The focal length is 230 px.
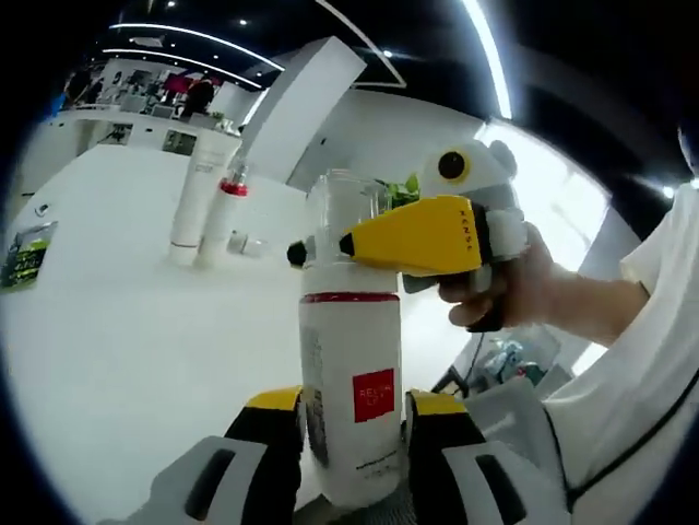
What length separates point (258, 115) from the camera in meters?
2.00

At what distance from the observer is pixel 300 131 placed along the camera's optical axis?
7.392 ft

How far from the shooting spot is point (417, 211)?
0.06 m

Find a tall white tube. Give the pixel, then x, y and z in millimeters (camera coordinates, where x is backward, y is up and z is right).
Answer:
(199, 197), at (-219, 108, -195)

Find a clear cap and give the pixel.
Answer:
(341, 208)

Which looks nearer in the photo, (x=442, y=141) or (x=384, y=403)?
(x=384, y=403)

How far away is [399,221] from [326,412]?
0.218ft

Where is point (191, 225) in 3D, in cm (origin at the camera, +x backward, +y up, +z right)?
(-23.6, 7.7, -21.6)

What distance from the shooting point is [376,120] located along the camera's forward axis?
2618mm

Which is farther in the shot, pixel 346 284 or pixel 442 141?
pixel 442 141

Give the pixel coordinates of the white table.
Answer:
[131, 350]

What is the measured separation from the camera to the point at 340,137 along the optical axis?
2898 millimetres

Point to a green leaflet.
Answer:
(26,254)

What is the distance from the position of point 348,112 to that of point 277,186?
9.334 ft

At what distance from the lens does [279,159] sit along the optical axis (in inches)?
92.30

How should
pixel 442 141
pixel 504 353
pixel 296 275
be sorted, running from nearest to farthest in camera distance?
pixel 296 275 → pixel 504 353 → pixel 442 141

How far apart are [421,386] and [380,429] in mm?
314

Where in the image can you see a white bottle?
(352, 383)

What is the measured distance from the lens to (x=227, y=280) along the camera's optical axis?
30.5 cm

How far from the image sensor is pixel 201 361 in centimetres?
18.4

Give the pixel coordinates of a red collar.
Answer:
[234,189]

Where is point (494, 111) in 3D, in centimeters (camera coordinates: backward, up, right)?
(-178.9, 207.1, 162.3)

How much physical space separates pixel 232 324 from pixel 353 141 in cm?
326.9
